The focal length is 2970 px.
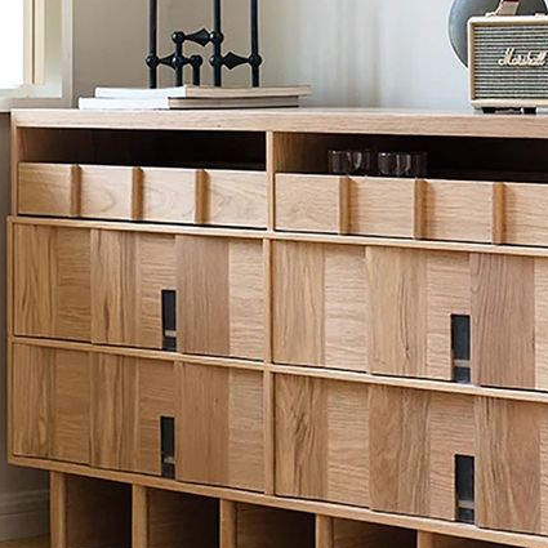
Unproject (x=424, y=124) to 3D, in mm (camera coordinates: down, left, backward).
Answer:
(-236, -238, -4678)

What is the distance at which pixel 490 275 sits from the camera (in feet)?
14.9

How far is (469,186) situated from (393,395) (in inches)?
16.0

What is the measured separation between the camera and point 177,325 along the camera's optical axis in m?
5.31

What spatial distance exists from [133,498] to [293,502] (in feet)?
1.78

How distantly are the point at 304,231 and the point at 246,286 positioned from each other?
0.70 ft

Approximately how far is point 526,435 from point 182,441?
97 cm

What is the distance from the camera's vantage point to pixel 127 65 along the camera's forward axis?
6262mm

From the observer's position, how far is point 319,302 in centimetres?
493

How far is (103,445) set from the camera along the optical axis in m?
5.53

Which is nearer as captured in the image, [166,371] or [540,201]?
[540,201]

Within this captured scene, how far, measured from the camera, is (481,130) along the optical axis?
454 cm

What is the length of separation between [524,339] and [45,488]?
1.91 m

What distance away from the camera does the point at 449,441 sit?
466cm

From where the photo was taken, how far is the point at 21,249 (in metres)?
5.74

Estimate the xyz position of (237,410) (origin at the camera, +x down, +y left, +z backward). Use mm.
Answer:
(238, 63, -5164)

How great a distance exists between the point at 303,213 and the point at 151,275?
0.52 meters

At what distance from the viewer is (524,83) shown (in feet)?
15.2

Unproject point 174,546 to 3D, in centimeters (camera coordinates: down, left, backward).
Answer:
(51, 19, -556)
